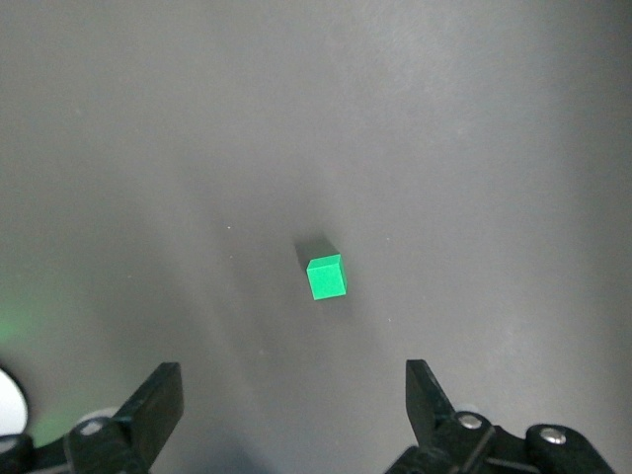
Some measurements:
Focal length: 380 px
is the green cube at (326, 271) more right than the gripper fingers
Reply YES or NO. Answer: YES.
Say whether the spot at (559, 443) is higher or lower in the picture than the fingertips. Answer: Lower.
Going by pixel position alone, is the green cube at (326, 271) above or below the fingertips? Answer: Above.
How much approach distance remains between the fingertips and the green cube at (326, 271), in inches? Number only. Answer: 9.5
